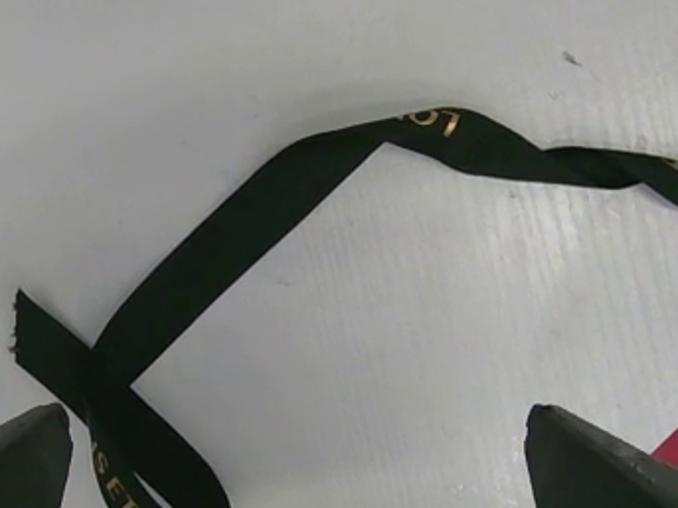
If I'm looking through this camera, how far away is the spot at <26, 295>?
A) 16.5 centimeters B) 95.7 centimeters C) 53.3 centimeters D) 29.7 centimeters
D
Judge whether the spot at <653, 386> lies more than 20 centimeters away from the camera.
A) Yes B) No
A
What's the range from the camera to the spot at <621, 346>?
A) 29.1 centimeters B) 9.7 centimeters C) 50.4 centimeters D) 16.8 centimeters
A
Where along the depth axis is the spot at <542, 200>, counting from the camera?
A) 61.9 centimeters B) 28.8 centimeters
B
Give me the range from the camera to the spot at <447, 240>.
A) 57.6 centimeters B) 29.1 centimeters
B
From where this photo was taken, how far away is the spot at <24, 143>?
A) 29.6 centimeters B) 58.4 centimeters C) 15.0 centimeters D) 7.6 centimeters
A
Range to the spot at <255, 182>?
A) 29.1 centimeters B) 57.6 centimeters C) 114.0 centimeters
A
